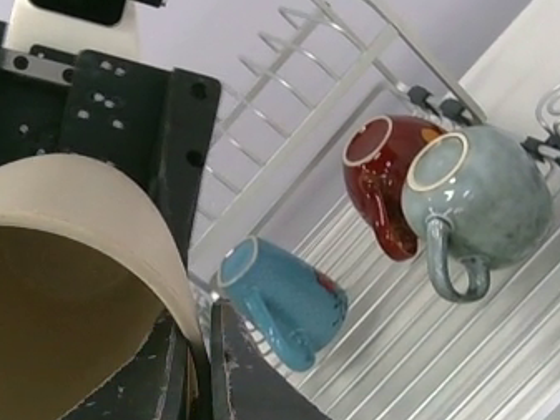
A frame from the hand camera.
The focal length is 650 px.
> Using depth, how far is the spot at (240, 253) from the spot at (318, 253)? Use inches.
~7.9 inches
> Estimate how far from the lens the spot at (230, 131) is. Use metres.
That's 0.780 metres.
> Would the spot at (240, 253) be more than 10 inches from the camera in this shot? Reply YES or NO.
YES
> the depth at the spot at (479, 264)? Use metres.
It's 0.478 metres away.
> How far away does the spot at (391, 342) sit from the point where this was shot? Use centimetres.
It's 59.9 centimetres away.
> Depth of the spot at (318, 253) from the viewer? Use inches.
Roughly 30.2 inches from the viewpoint.
